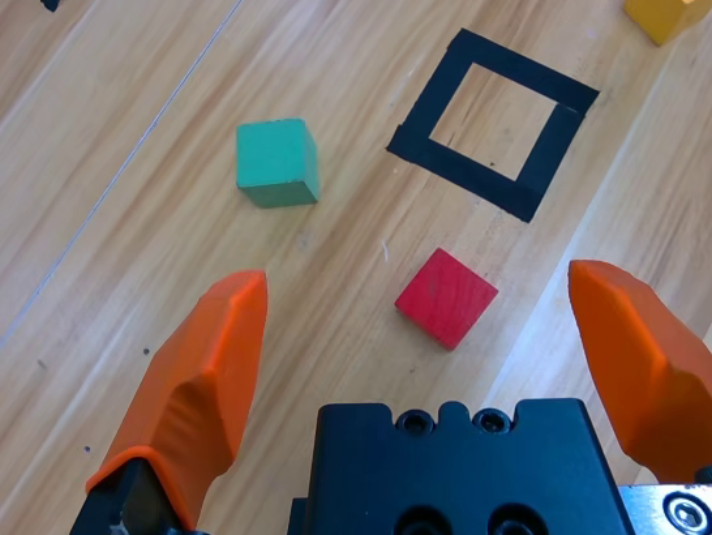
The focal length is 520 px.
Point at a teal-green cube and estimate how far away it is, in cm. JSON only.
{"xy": [277, 157], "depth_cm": 29.9}
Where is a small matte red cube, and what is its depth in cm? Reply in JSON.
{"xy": [445, 298], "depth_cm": 27.4}
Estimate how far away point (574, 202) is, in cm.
31.8
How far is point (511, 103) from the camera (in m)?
0.336
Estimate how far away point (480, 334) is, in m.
0.306
